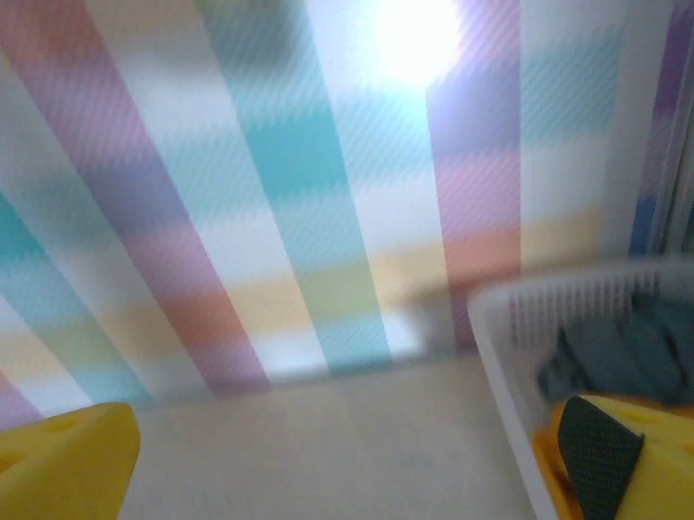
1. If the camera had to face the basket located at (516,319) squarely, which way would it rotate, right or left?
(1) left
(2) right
(2)
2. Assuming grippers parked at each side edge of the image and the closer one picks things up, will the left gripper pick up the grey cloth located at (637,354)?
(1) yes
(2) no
(2)
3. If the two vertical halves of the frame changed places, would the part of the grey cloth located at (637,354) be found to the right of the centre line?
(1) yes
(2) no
(2)
